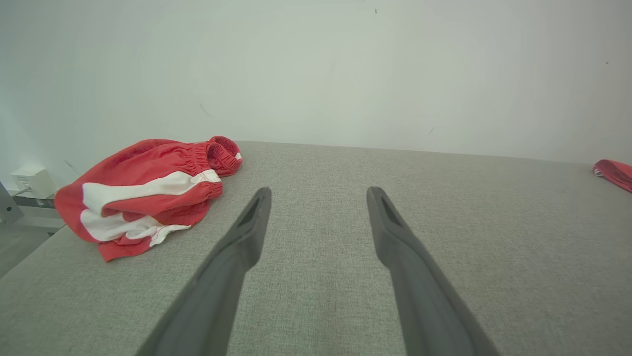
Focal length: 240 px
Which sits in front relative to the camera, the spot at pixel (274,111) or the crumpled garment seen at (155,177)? The crumpled garment seen at (155,177).
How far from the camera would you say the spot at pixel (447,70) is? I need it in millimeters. 542 millimeters.
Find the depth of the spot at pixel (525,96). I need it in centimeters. 56.2 centimeters.
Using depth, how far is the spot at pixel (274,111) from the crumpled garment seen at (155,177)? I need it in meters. 0.397 meters.
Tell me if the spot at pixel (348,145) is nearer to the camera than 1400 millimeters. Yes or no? Yes.
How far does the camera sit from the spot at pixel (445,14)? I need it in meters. 0.491 meters.
